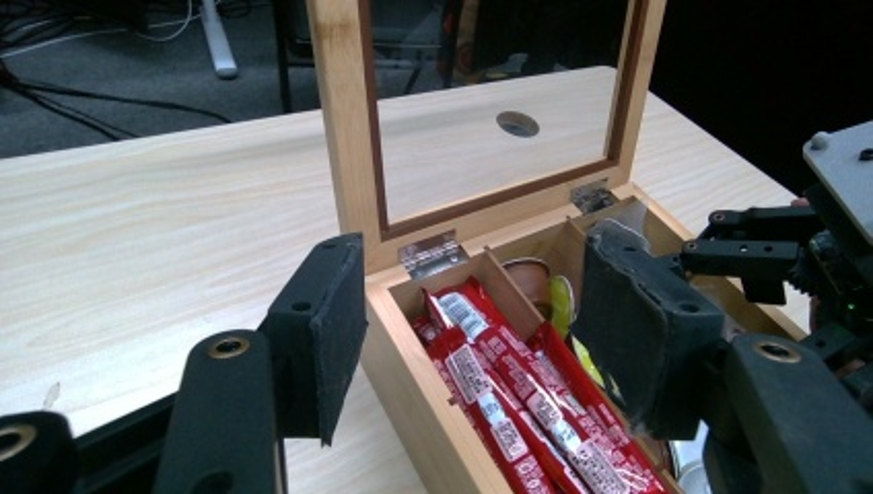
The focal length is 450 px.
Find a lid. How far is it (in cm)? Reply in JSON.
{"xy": [464, 159], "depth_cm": 25.6}
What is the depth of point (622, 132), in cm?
31.3
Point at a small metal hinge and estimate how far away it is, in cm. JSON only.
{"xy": [435, 252], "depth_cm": 25.8}
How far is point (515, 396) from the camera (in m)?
0.22
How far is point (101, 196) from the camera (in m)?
0.33
